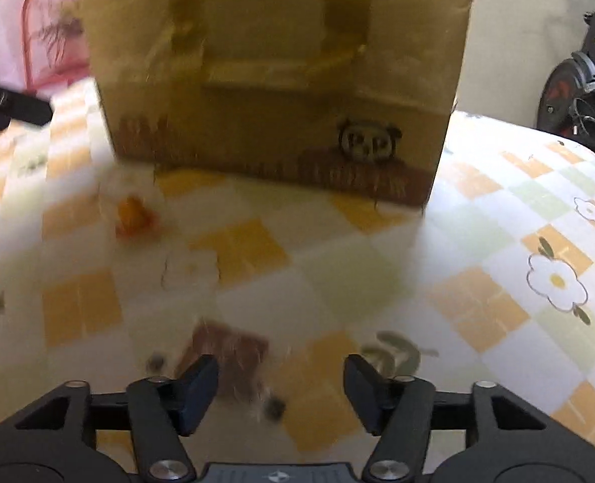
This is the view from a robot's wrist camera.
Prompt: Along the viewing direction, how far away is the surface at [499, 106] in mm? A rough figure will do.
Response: 1405

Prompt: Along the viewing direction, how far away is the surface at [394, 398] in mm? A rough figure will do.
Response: 87

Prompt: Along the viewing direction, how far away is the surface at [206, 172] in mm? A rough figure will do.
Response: 317

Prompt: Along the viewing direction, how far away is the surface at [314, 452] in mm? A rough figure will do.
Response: 148

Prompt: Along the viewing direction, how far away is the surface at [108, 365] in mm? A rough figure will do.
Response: 175

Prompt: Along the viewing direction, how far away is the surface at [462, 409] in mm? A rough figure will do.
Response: 82

